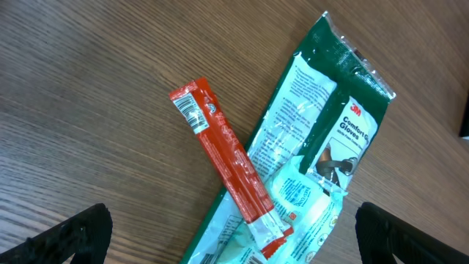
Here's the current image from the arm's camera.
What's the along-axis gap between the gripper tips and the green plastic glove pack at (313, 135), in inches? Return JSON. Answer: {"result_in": 5.3}
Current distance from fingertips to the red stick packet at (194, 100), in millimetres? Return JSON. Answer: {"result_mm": 118}
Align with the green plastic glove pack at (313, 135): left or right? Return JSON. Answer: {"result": "right"}
